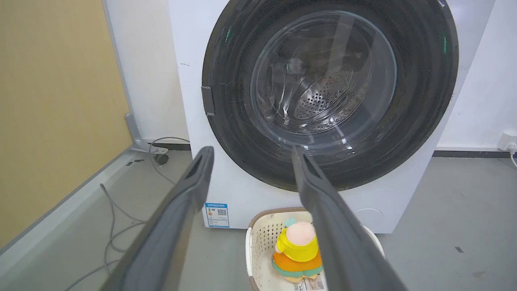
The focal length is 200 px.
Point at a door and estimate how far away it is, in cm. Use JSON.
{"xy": [423, 101], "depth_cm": 38.4}
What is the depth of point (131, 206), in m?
0.78
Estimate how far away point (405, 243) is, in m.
0.62
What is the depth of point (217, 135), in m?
0.45
